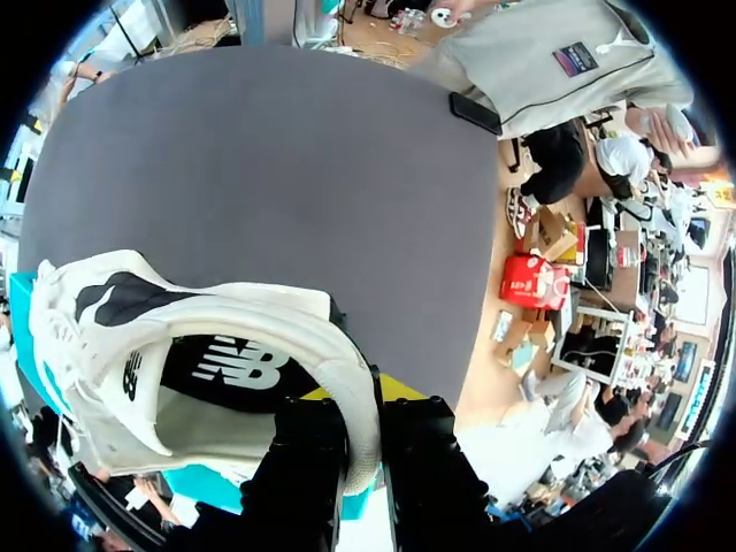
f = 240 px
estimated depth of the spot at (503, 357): 1363 millimetres
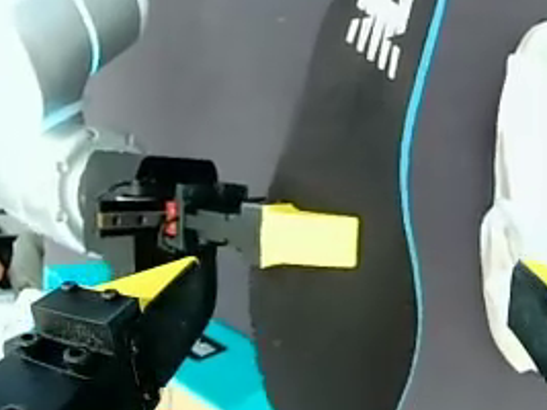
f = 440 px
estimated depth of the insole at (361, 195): 181 millimetres
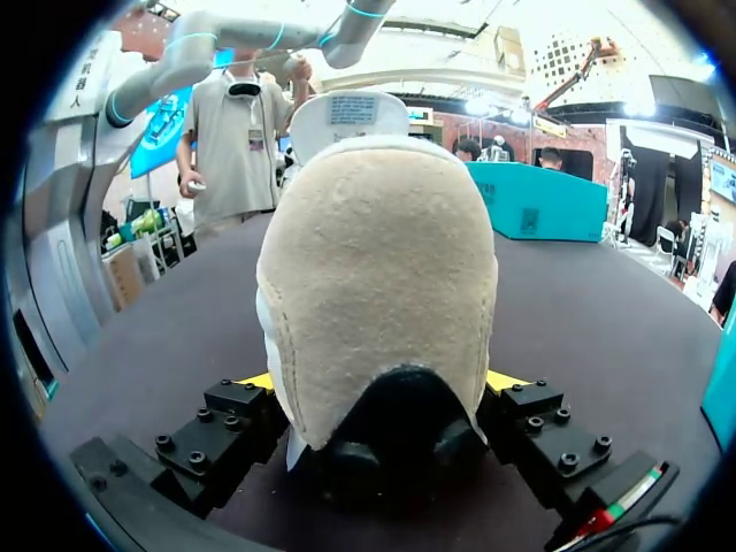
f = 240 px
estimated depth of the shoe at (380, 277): 59 millimetres
